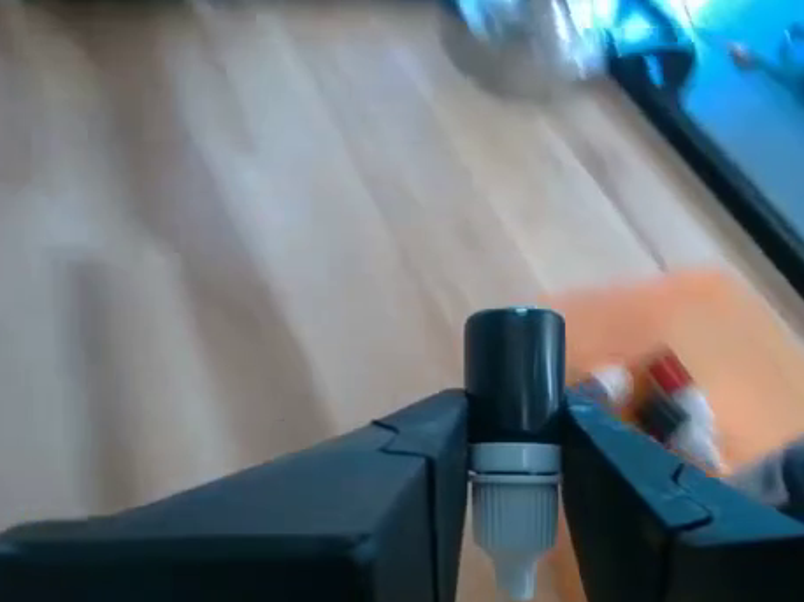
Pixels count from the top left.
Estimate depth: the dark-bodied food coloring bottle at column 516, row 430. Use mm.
97

